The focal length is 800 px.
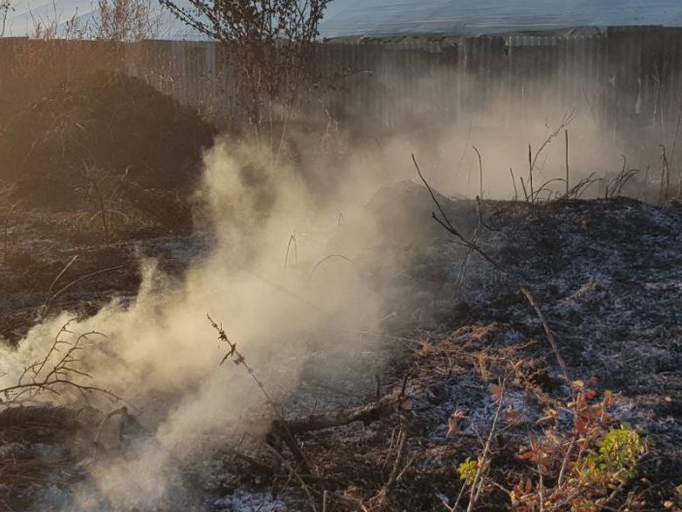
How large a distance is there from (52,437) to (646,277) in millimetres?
4033

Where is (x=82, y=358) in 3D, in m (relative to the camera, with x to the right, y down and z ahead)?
(-1.48, 0.59, 4.75)

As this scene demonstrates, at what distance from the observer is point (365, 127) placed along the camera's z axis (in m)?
15.5

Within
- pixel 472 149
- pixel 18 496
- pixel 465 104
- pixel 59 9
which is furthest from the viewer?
pixel 59 9

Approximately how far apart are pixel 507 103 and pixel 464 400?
38.1 feet

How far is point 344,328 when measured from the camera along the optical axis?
17.4ft

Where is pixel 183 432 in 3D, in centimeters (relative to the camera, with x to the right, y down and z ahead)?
(-75, 85, 393)

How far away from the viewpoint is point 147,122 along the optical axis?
496 inches

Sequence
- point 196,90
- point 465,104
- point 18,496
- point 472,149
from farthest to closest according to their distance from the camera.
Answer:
point 196,90
point 465,104
point 472,149
point 18,496

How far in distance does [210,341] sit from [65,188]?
628 centimetres

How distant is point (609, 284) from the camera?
5555 mm

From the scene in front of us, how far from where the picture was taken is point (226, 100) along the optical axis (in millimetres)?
17104

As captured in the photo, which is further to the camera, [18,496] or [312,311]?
[312,311]

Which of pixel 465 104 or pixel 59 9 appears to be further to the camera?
pixel 59 9

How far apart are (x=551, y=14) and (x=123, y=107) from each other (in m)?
8.13

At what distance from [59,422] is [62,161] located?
8123 millimetres

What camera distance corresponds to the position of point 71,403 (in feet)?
13.9

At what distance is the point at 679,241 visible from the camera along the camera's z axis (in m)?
6.24

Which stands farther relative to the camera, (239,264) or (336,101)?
(336,101)

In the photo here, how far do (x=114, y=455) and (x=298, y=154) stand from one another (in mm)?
8079

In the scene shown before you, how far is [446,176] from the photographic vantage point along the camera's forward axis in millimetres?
10415

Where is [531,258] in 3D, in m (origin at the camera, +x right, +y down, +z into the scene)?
(1.48, 0.02, 6.19)

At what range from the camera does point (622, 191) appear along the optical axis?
9148 mm
